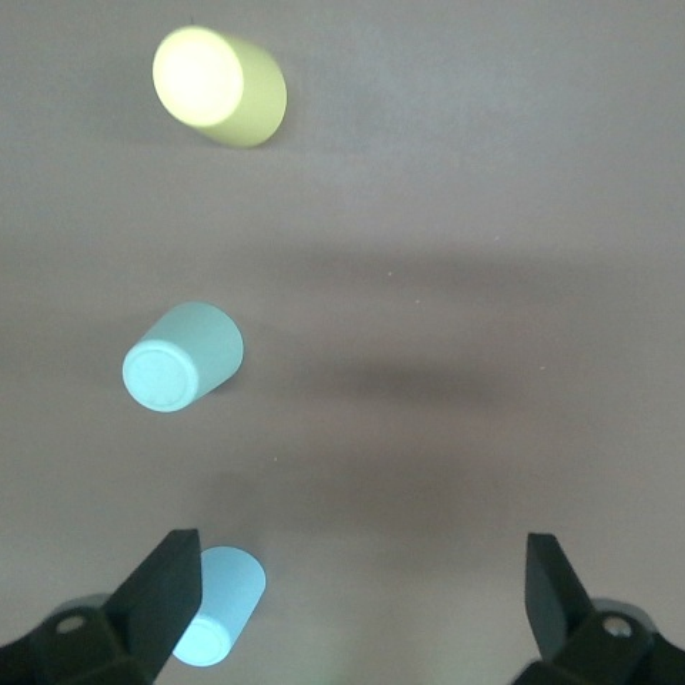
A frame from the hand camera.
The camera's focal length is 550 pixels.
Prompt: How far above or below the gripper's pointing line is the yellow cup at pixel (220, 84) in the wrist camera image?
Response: up 199 millimeters

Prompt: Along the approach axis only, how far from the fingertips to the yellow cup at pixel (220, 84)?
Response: 200 millimeters

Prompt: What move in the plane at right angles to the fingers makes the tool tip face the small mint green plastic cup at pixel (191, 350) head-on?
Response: left 143 millimeters, up 28 millimeters

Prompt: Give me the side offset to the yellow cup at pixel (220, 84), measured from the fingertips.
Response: left 102 millimeters

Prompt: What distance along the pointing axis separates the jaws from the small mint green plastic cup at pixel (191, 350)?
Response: 245 millimeters

